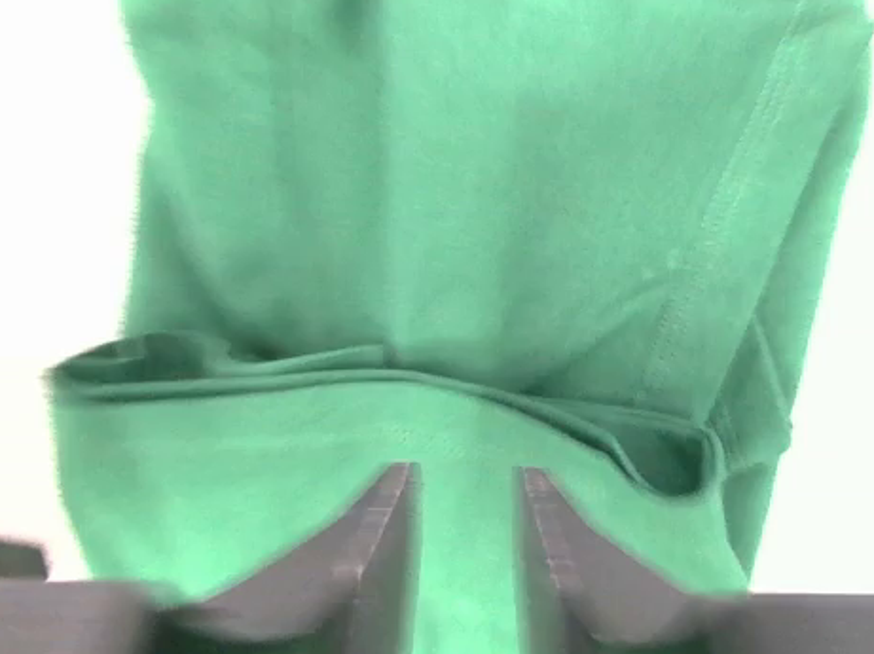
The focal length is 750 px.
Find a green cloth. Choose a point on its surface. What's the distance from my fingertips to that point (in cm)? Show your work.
Where the fingertips would meet: at (462, 487), depth ≈ 14.9 cm
Green cloth: at (488, 207), depth ≈ 22.7 cm
Ahead = object depth − fingertip depth = 22.7 − 14.9 = 7.8 cm
Right of the fingertips ≈ 0.6 cm
Down from the fingertips ≈ -7.6 cm
Straight-line distance = √(ahead² + right² + down²) = √(7.8² + 0.6² + (-7.6)²) = 10.9 cm
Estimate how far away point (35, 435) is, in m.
0.306
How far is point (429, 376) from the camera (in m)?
0.239
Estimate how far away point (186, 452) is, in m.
0.247
